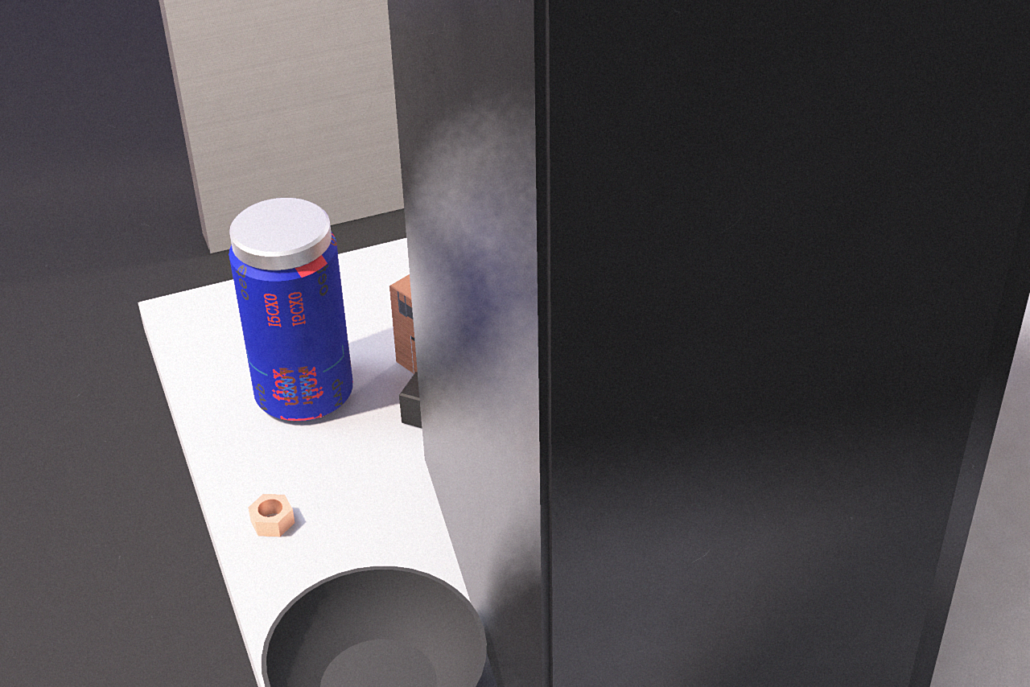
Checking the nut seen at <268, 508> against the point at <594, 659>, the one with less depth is the point at <594, 659>.
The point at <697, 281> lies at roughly 579 mm from the camera.
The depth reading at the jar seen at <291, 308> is 988 mm.
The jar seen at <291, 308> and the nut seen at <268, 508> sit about 133 mm from each other.
